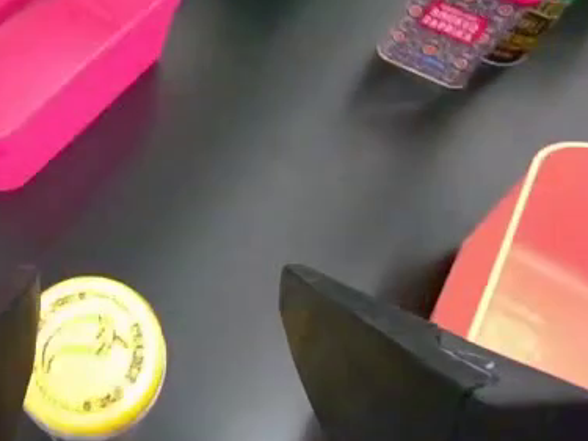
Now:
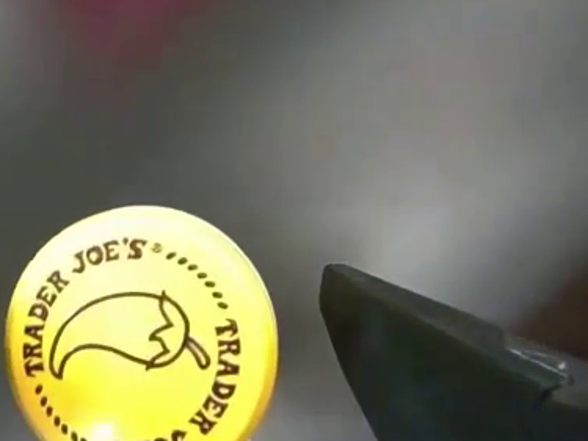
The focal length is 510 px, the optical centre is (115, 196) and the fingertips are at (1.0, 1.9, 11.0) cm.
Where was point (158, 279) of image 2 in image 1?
[96, 308]
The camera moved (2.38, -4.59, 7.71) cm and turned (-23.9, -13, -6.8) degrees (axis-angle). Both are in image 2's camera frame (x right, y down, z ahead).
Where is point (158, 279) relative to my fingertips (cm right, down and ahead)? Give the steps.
In image 1: (96, 308)
Lens distortion: small
With the camera's turn undone = (96, 308) rotated by (23.9, 13, 6.8) degrees = (214, 96)
Disparity in y = 96 - 279 = -183 px
Pixels from centre = 96 - 196 = -100 px
Depth = (focal length * move down - pixels from centre * move ahead) / disparity = (510 * (-4.59) - (-100) * 7.71) / (-183) = (-2340.9 - (-771)) / (-183) = -1569.9 / (-183) = 8.6 cm
Right of the camera = (x - centre x) * depth / focal length = (158 - 115) * 8.6 / 510 = 0.7 cm
Down from the camera = (y - centre y) * depth / focal length = (279 - 196) * 8.6 / 510 = 1.4 cm
Offset = (right, down, depth) - fingertips = (0.7, 1.4, 8.6) - (1.0, 1.9, 11.0) = (-0.3, -0.5, -2.4) cm
Would the fingertips close on that exact spot? maybe
